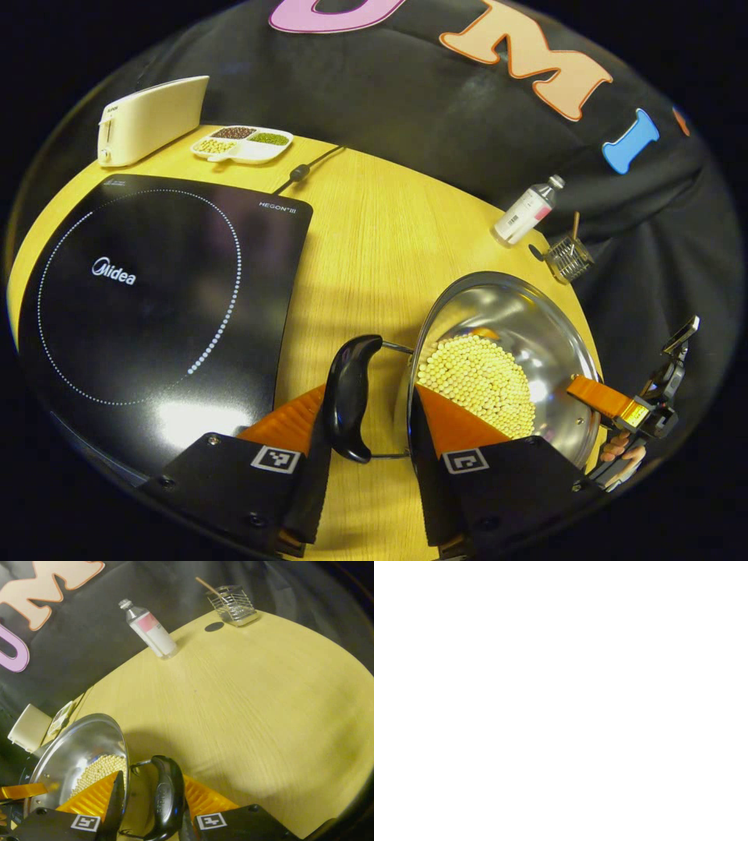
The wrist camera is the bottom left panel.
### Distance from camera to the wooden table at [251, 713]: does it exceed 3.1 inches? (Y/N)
Y

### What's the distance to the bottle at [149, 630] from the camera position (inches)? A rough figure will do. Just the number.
13

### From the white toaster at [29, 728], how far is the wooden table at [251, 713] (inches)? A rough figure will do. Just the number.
32

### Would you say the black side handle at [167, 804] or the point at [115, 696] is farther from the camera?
point at [115, 696]

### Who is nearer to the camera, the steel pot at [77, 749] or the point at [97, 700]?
steel pot at [77, 749]

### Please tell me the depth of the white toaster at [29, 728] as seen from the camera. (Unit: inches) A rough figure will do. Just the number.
18

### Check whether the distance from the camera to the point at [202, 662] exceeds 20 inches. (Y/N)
N

